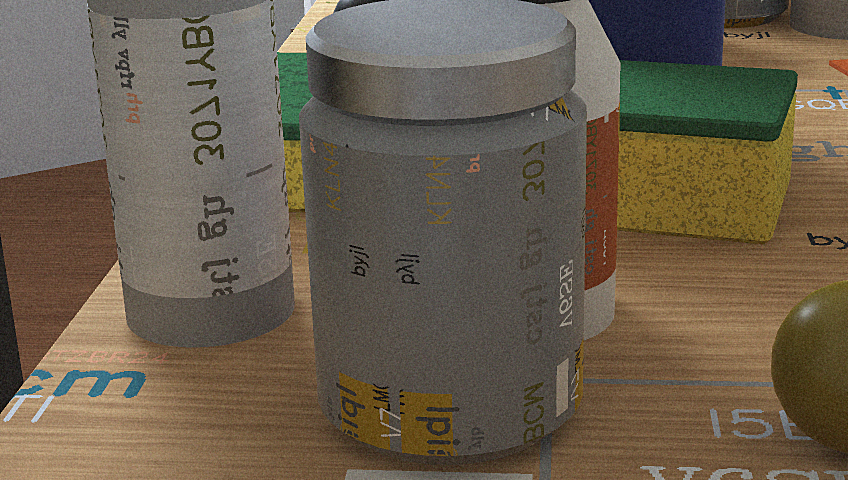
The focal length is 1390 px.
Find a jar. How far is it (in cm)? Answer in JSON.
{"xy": [445, 225], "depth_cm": 29.4}
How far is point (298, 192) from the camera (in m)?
0.473
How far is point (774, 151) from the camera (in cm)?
42.6
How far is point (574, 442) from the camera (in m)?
0.331
